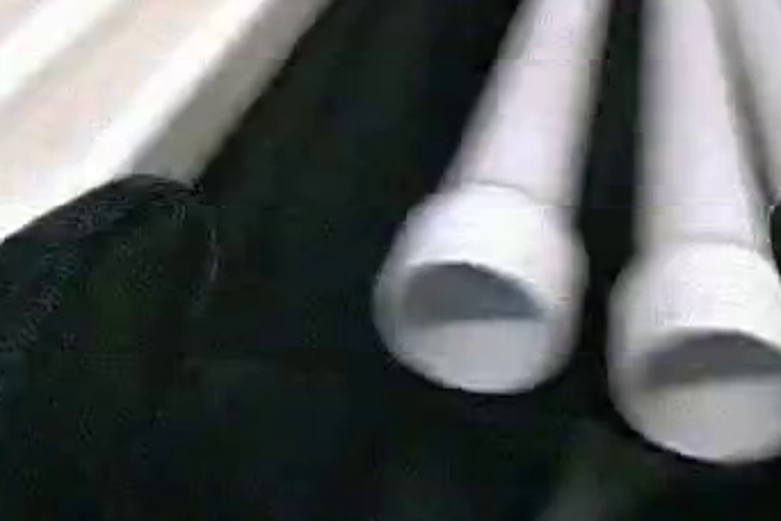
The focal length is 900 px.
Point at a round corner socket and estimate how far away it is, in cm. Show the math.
Position in the image: (482, 279)
Edges: (464, 390), (495, 189)
Apparent span = √((495 − 464)² + (390 − 189)²) = 203 px
True span ≈ 5.8 cm
Distance from the camera = focal length × true span ÷ apparent span = 900 × 5.8 ÷ 203 = 25.7 cm
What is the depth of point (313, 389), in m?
0.247
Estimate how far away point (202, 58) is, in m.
0.334
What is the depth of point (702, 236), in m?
0.259
